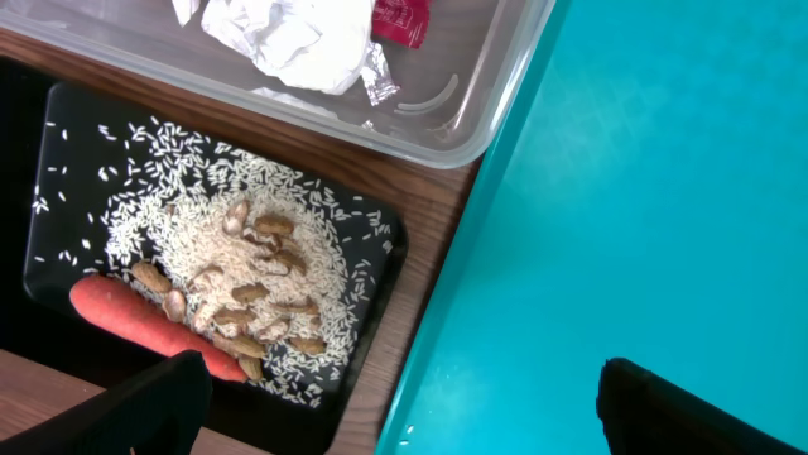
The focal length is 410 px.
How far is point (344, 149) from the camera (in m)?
0.263
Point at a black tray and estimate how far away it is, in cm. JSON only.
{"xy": [284, 427], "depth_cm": 29.4}
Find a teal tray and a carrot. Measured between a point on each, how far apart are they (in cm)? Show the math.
Teal tray: pixel (629, 250), depth ≈ 25.9 cm
Carrot: pixel (107, 303), depth ≈ 27.8 cm
Difference in the image plane ≈ 34.8 cm
Depth difference = 27.8 - 25.9 = 1.9 cm
Distance = sqrt(difference in the image plane^2 + depth difference^2) = sqrt(34.8^2 + 1.9^2) = 34.9 cm
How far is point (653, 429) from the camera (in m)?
0.076
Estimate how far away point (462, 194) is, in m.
0.262
